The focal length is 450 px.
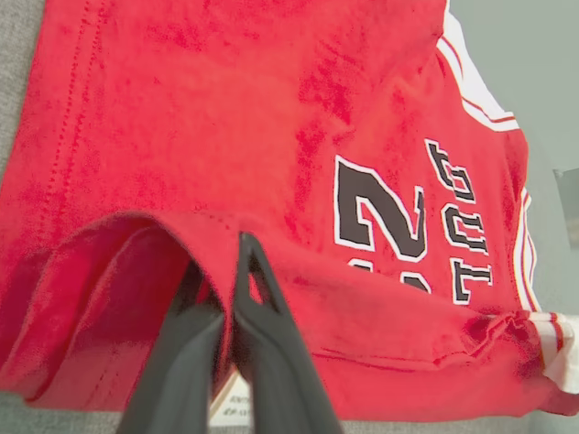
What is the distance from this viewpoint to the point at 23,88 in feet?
0.396

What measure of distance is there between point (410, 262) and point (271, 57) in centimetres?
12.9

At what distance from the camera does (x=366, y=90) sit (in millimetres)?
241

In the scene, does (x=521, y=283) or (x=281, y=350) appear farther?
(x=521, y=283)

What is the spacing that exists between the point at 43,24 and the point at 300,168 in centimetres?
11.7

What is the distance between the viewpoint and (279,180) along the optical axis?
193mm

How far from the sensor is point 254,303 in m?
0.084

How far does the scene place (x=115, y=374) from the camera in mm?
123

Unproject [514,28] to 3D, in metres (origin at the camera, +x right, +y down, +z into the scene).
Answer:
(0.373, -0.317, 0.823)

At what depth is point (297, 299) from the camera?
0.574 feet

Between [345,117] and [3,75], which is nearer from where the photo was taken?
[3,75]

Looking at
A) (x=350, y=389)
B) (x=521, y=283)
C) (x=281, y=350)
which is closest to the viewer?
(x=281, y=350)

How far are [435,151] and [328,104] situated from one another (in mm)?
102

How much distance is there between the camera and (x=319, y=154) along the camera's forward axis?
0.699 feet

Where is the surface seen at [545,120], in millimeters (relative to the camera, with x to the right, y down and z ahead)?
(544, -208, 1066)

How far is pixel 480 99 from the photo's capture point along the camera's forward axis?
1.258ft

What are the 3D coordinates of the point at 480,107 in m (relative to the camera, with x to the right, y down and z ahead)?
(0.146, -0.085, 0.380)

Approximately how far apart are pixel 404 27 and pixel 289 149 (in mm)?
109

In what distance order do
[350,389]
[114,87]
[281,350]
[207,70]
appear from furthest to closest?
[350,389]
[207,70]
[114,87]
[281,350]

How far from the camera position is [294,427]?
6.4cm

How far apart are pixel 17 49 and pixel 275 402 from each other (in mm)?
122

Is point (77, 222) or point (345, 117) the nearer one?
point (77, 222)

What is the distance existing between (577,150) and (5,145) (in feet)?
4.281
